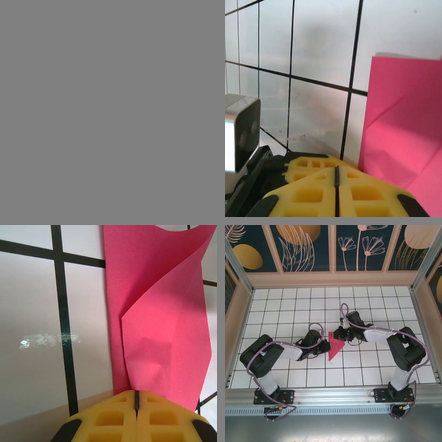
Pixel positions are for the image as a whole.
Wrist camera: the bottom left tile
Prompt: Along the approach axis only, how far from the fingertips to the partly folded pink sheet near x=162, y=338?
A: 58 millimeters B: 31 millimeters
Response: B

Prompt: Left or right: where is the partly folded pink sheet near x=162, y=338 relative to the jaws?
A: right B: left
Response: A

